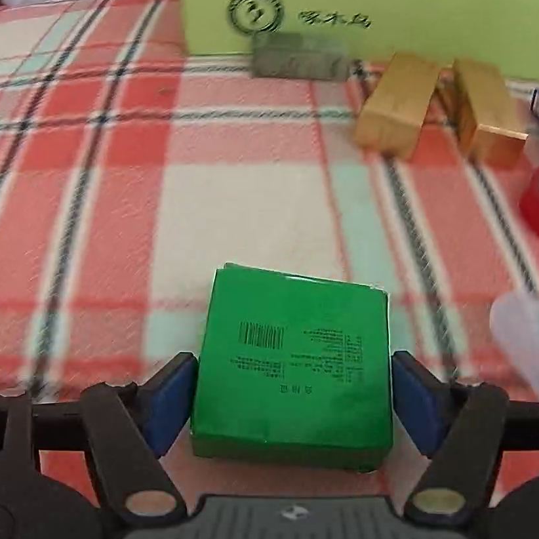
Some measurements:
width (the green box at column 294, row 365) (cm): 5.6
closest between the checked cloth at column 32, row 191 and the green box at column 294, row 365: green box
